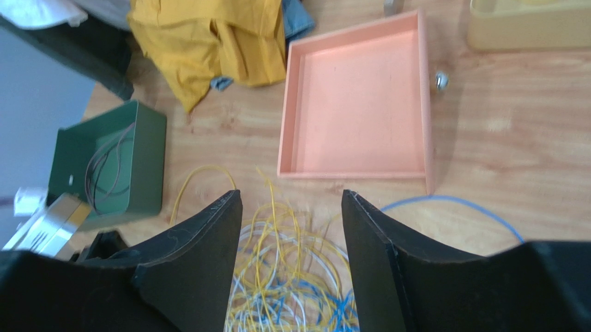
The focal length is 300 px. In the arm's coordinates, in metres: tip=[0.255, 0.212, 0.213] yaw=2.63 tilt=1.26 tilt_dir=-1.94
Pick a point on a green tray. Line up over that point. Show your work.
Green tray: at (139, 158)
Spot straight below the gripper: (370, 237)
Gap right in the picture ≈ -0.317 m
Gap up in the picture ≈ 0.126 m
Picture right, in the arm's axes = (cos(yaw), sin(yaw)) = (cos(2.63), sin(2.63)) = (-0.872, 0.490)
Picture up, in the arm's axes = (-sin(yaw), cos(yaw)) = (-0.490, -0.872)
Move = gap right × picture right + gap up × picture up = -0.317 × (-0.872, 0.490) + 0.126 × (-0.490, -0.872) = (0.215, -0.265) m
Target = tip + move = (0.255, 0.212) + (0.215, -0.265) = (0.470, -0.053) m
Distance to move = √(0.215² + (-0.265)²) = 0.341 m
Lined up before the move (within 0.02 m)? 0.341 ≥ 0.02, so no
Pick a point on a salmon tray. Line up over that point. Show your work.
Salmon tray: at (354, 103)
Spot straight below the gripper: (370, 237)
Gap right in the picture ≈ -0.003 m
Gap up in the picture ≈ 0.159 m
Picture right, in the arm's axes = (cos(yaw), sin(yaw)) = (cos(2.63), sin(2.63)) = (-0.872, 0.490)
Picture up, in the arm's axes = (-sin(yaw), cos(yaw)) = (-0.490, -0.872)
Move = gap right × picture right + gap up × picture up = -0.003 × (-0.872, 0.490) + 0.159 × (-0.490, -0.872) = (-0.075, -0.140) m
Target = tip + move = (0.255, 0.212) + (-0.075, -0.140) = (0.180, 0.072) m
Distance to move = √((-0.075)² + (-0.140)²) = 0.159 m
Lined up before the move (within 0.02 m)? 0.159 ≥ 0.02, so no
